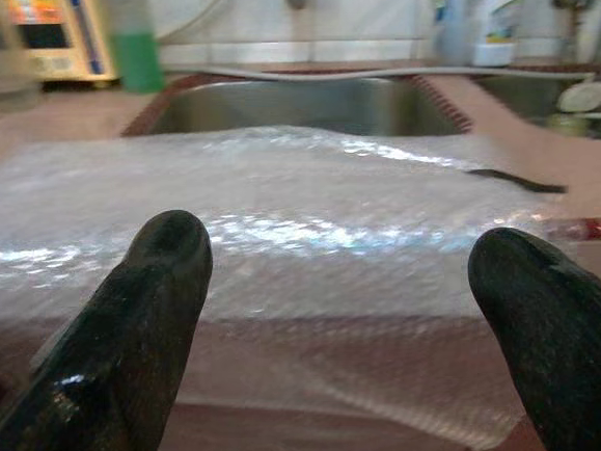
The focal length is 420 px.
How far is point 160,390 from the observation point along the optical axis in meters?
0.073

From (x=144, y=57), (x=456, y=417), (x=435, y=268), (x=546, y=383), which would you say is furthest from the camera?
(x=144, y=57)

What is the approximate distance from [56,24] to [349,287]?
1.842ft

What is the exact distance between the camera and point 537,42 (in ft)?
2.451

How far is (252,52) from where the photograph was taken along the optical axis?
0.760 m

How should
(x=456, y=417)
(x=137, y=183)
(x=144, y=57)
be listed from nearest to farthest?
1. (x=137, y=183)
2. (x=456, y=417)
3. (x=144, y=57)

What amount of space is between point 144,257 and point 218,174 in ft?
0.894

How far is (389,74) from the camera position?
0.686 meters

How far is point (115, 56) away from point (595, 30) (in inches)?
30.14

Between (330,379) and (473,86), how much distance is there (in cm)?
48.7

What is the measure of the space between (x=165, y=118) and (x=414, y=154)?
1.300ft

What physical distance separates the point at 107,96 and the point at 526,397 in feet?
2.204

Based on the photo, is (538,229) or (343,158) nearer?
(538,229)

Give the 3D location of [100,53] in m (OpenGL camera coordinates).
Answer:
(-0.284, 0.244, -0.598)

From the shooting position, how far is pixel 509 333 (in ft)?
0.278

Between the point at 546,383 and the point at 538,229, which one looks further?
the point at 538,229

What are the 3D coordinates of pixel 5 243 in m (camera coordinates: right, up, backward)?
(-0.205, -0.013, -0.296)

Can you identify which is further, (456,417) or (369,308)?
(456,417)

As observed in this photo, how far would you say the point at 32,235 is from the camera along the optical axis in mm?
299

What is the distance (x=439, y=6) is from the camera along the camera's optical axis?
0.638 m

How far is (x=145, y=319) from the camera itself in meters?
0.066

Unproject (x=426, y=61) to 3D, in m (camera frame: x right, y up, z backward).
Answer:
(0.209, 0.272, -0.684)

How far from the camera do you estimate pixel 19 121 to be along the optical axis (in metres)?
0.544
